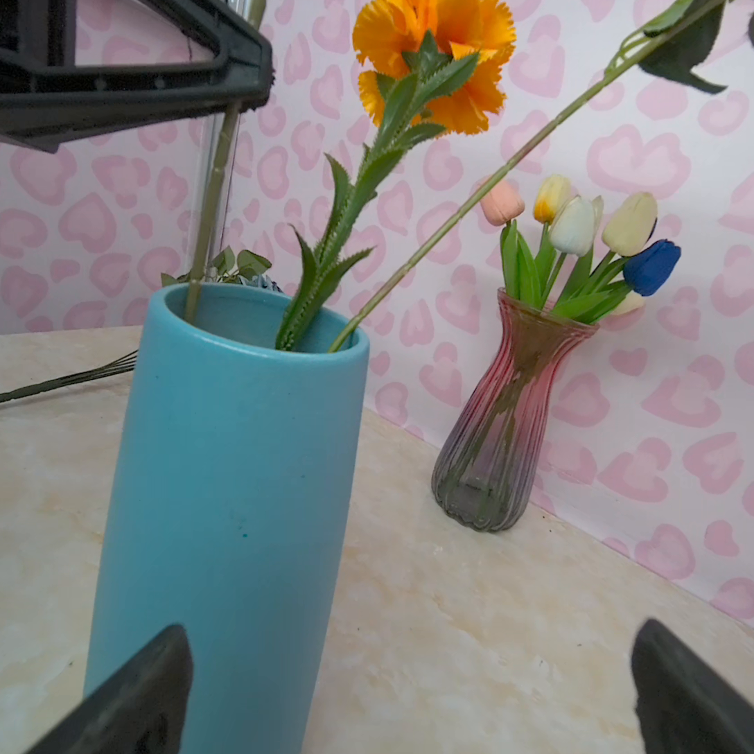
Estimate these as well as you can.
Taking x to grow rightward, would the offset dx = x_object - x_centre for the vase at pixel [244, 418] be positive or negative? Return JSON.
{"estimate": "negative"}
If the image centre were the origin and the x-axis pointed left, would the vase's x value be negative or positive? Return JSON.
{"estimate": "positive"}
